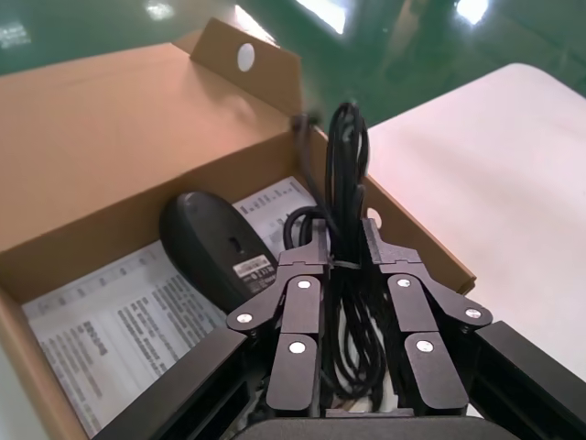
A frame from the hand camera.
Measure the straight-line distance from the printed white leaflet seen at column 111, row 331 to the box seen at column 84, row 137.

13.4 cm

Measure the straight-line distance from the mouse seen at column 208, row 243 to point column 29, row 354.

10.6 cm

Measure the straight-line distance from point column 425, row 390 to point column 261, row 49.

30.5 cm

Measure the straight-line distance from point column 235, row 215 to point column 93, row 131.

11.8 cm

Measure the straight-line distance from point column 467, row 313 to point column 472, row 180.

32.6 cm

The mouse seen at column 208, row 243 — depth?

25.1 cm

